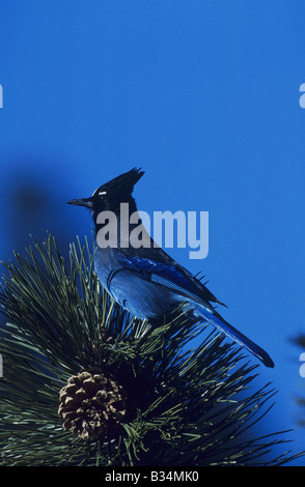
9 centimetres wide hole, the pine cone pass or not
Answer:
Yes.
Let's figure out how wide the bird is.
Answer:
I'd say 7.5 centimetres.
